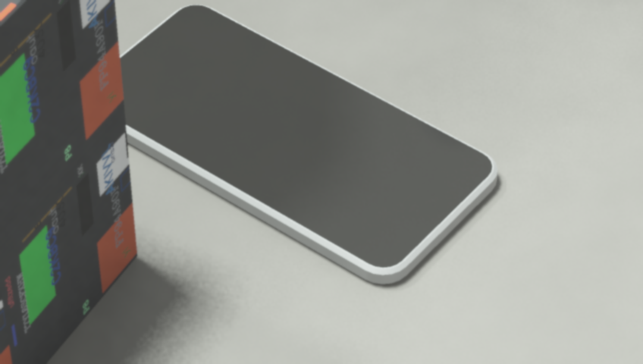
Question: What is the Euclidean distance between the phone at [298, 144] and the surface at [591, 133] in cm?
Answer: It's about 11.4 cm.

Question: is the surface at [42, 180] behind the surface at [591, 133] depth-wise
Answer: nope

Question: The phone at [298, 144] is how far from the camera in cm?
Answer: Somewhere near 84.0 cm.

